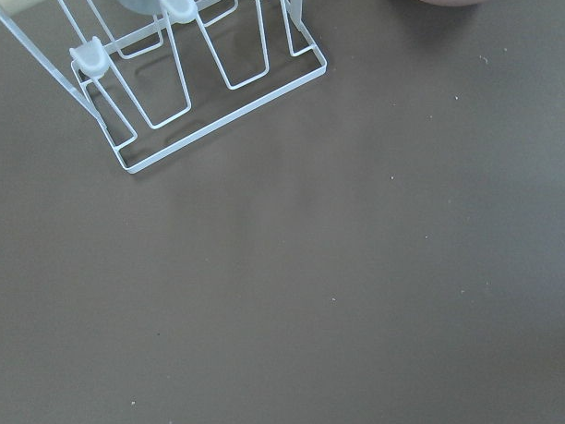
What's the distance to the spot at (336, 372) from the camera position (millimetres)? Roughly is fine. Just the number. 389
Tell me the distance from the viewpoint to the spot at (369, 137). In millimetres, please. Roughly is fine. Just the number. 434
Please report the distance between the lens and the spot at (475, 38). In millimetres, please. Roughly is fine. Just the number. 457
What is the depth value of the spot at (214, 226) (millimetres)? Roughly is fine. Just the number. 415
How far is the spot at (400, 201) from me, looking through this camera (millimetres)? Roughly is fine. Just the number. 421
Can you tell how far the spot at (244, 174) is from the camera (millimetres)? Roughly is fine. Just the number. 426
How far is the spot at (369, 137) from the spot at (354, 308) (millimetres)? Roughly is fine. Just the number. 170
